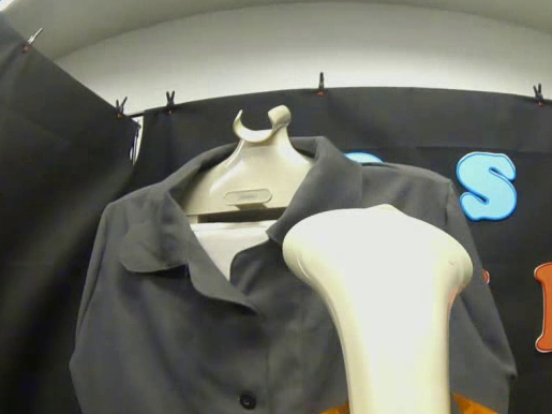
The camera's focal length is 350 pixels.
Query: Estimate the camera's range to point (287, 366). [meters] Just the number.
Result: 0.275
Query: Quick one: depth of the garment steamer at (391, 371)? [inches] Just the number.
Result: 3.9
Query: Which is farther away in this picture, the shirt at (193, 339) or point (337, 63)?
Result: point (337, 63)
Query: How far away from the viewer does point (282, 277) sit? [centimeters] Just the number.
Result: 31.5
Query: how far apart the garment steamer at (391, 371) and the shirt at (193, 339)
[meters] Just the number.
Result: 0.250
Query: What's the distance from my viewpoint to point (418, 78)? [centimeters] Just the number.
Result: 179.8
